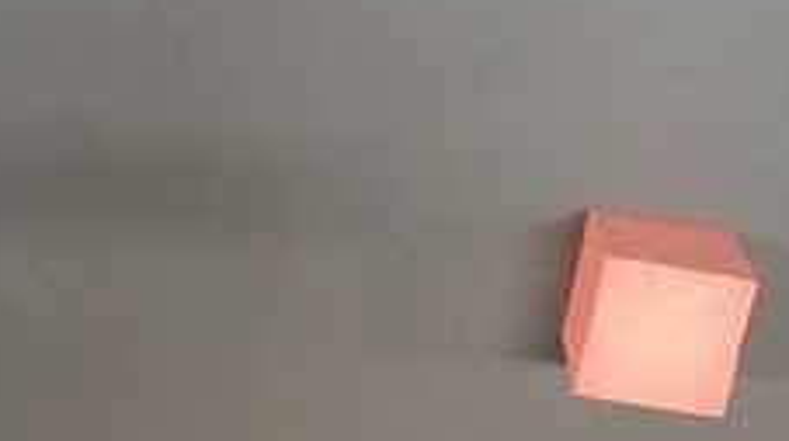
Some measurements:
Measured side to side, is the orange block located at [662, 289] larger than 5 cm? Yes.
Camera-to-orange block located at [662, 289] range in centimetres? 52 cm.
